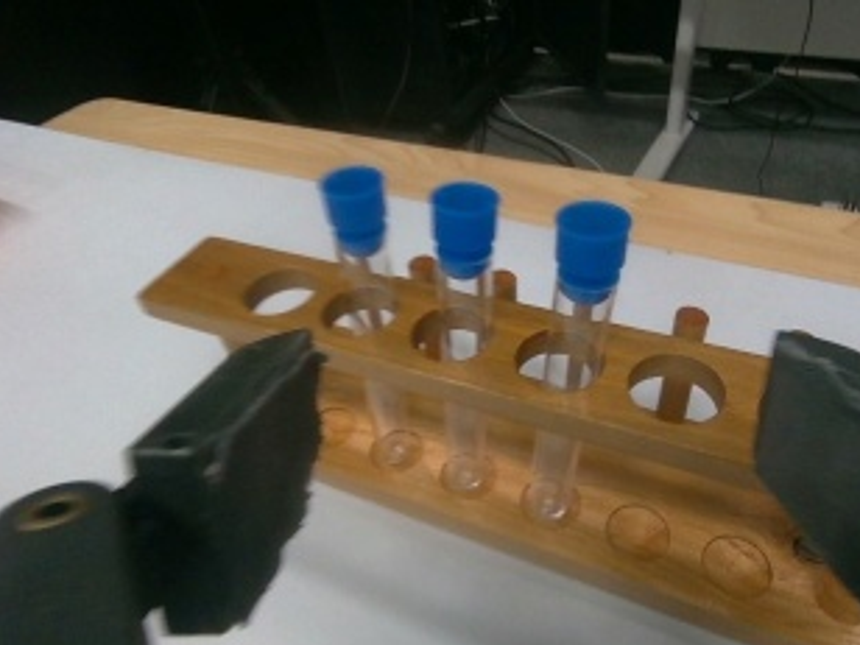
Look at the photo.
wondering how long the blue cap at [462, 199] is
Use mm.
23 mm
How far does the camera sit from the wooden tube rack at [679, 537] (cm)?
19.2 cm
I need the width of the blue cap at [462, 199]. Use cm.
1.4 cm
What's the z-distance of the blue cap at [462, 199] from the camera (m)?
0.142 m
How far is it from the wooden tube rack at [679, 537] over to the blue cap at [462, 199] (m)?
0.127 m
